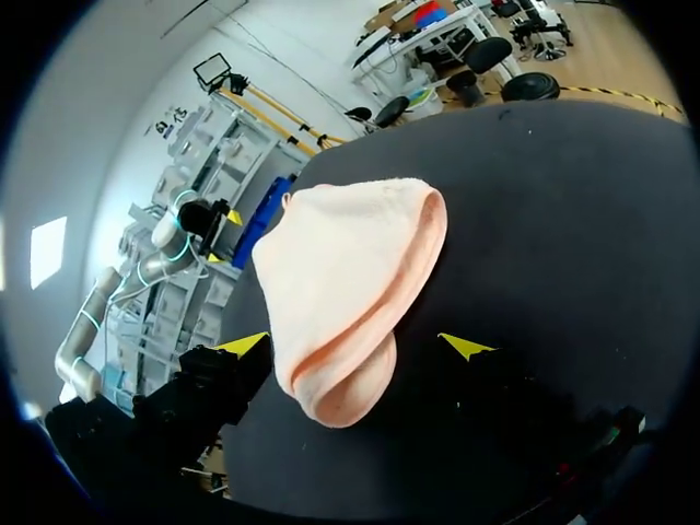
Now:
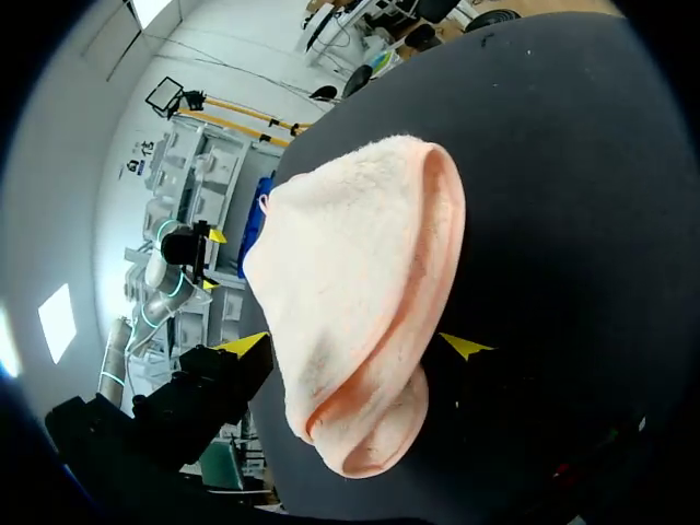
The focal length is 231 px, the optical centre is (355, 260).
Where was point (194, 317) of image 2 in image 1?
[178, 291]
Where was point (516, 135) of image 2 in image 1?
[494, 194]
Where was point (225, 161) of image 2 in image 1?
[250, 151]
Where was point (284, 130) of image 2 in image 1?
[312, 138]
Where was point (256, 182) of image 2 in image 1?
[272, 179]
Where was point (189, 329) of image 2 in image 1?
[170, 301]
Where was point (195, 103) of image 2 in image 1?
[237, 87]
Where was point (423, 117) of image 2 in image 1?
[436, 166]
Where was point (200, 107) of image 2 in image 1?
[240, 92]
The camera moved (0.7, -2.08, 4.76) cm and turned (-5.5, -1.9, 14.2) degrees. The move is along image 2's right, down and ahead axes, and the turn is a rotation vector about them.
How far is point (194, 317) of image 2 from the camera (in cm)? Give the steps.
Match in image 1: (178, 291)
Lens distortion: too large to triangulate
Estimated depth ≈ 181.4 cm
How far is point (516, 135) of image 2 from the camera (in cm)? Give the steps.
Match in image 1: (494, 194)
Lens distortion: too large to triangulate
Estimated depth ≈ 8.1 cm
